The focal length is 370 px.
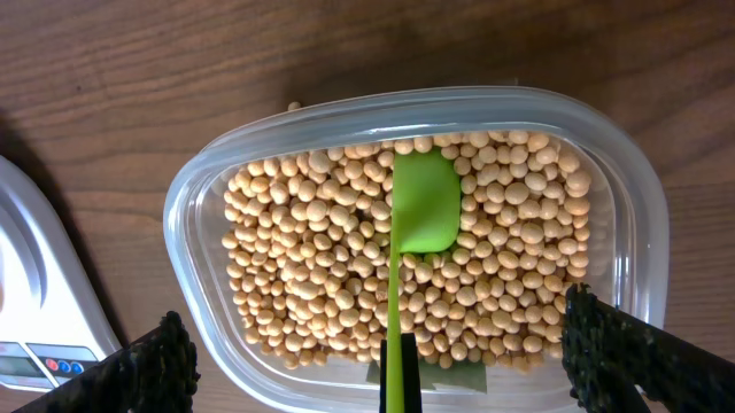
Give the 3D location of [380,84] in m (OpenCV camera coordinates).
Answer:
(0.008, -0.055, 0.171)

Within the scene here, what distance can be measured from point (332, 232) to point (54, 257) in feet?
0.710

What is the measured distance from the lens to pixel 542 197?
0.409ft

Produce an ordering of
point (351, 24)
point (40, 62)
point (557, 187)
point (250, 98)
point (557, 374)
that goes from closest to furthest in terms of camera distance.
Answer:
1. point (557, 374)
2. point (557, 187)
3. point (351, 24)
4. point (250, 98)
5. point (40, 62)

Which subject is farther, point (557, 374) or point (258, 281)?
point (258, 281)

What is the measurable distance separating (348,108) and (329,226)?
5.1cm

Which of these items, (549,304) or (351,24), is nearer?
(549,304)

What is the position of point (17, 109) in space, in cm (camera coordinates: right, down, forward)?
(-21.7, -6.0, 23.2)

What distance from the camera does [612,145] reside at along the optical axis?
9.1 cm

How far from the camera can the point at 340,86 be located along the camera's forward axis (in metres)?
0.176

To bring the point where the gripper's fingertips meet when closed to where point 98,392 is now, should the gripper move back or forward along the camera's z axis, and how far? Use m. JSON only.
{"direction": "back", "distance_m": 0.028}

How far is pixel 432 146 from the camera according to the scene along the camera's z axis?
5.20 inches

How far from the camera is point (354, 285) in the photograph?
0.147 m

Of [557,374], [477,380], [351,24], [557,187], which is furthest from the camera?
[351,24]

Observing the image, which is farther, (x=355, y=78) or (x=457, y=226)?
(x=355, y=78)

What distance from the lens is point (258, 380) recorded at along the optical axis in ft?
0.516

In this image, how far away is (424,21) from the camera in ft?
0.515

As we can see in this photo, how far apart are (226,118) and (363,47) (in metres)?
0.082

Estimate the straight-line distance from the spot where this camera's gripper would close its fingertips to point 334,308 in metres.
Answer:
0.057

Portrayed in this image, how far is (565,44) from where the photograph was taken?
147 mm

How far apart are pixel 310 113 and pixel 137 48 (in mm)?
144

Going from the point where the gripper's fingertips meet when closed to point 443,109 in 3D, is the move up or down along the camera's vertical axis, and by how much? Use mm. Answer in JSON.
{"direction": "up", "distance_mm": 61}

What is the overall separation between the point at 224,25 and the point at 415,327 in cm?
16.5

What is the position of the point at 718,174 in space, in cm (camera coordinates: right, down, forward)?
(14.3, -1.2, 14.9)

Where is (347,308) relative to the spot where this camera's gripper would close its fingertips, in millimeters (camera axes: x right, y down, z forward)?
(-6, 6, 54)

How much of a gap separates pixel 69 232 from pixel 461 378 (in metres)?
0.274

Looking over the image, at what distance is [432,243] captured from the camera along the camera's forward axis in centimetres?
13.6
